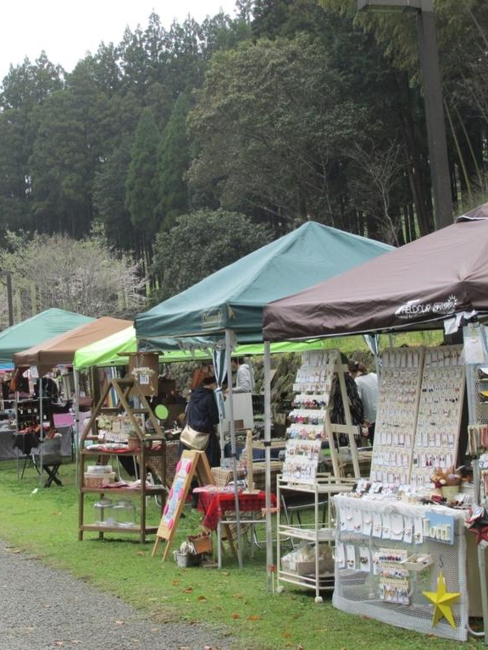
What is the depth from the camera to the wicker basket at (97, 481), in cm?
982.8
